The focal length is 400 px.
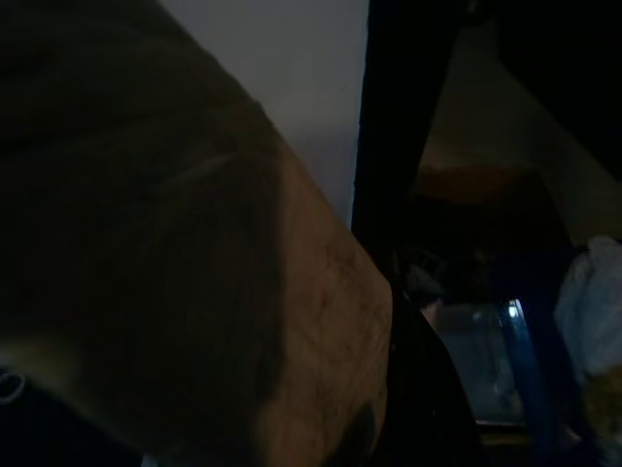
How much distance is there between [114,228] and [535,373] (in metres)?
0.513

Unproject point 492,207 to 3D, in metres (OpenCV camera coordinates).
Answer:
(0.397, -0.052, 0.861)

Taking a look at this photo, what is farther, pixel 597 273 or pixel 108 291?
pixel 597 273

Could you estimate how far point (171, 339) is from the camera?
0.083 meters

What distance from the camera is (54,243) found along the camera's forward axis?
0.070m

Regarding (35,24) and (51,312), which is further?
(51,312)

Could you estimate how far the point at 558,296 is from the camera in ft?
1.556

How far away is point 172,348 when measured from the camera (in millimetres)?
83

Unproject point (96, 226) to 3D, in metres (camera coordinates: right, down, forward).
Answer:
(-0.041, -0.001, 0.075)

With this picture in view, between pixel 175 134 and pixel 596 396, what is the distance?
0.516m

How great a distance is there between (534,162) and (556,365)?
2.229ft

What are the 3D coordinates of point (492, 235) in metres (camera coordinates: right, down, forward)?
(0.396, 0.009, 0.858)

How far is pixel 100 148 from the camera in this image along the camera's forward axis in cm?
5.0

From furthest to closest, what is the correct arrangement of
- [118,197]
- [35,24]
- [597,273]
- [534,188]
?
[534,188] → [597,273] → [118,197] → [35,24]

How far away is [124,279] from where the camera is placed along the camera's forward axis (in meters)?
0.079

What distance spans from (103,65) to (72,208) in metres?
0.021

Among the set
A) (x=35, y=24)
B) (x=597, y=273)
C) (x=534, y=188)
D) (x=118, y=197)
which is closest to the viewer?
(x=35, y=24)

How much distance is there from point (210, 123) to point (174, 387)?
0.180ft

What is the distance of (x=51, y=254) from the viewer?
0.069 metres

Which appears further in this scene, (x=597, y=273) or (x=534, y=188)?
(x=534, y=188)

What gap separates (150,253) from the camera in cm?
8.1

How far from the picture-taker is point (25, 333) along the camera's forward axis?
0.195 feet

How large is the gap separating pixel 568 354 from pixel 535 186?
1.532ft
